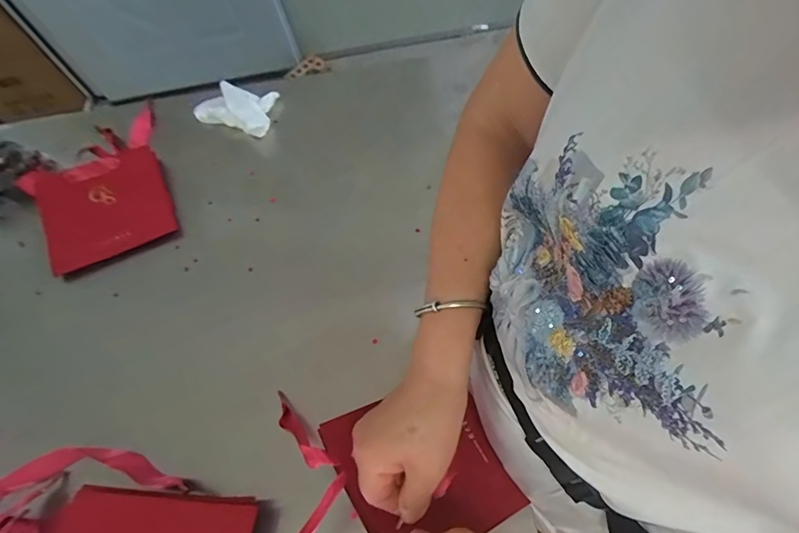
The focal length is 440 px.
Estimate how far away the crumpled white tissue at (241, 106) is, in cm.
59.6
